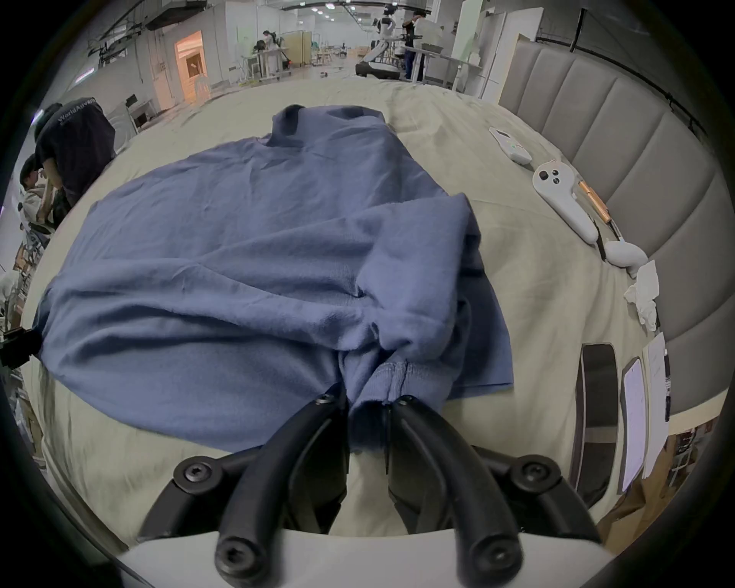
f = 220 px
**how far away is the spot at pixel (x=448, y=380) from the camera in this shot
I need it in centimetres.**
around 10.2 cm

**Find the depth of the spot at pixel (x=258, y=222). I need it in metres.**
around 0.149 m

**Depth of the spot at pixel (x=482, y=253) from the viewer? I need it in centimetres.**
around 15.5 cm

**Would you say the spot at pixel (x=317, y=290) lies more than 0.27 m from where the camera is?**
no

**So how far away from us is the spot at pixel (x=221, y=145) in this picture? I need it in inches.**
around 8.0 in

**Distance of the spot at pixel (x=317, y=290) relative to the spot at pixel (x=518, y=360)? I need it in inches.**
around 5.4 in

